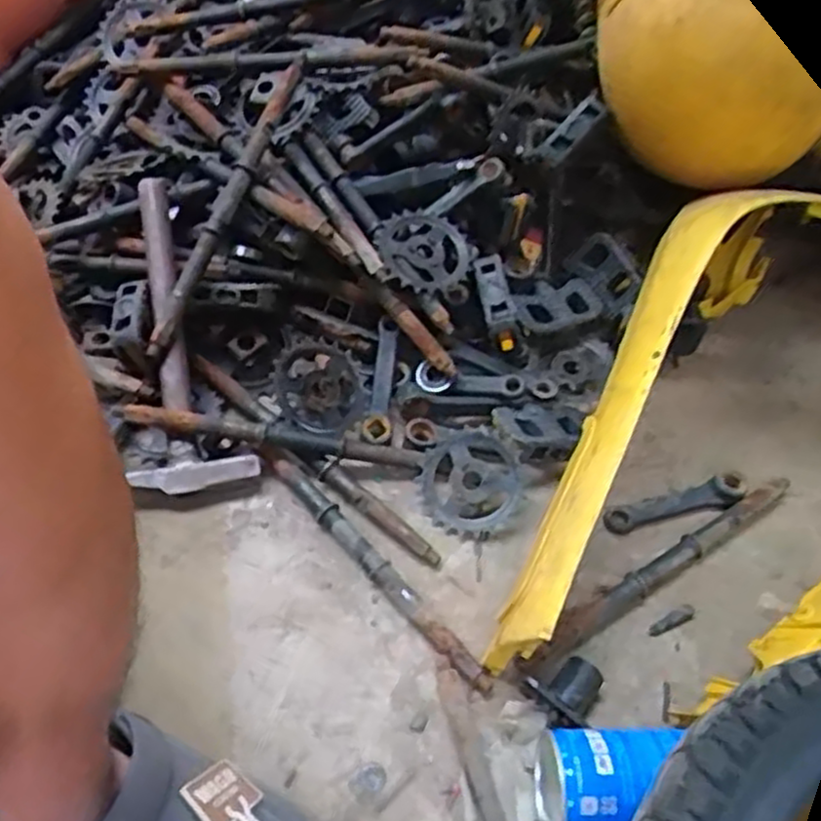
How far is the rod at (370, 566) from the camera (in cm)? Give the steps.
Endpoints: (268, 449), (488, 692)
Real size ≈ 24.7 cm
Size in pixels = √((488 - 268)² + (692 - 449)²) = 328 px
Focal length ≈ 780 px
Depth = focal length × real size / size in pixels = 780 × 24.7 / 328 = 58.7 cm
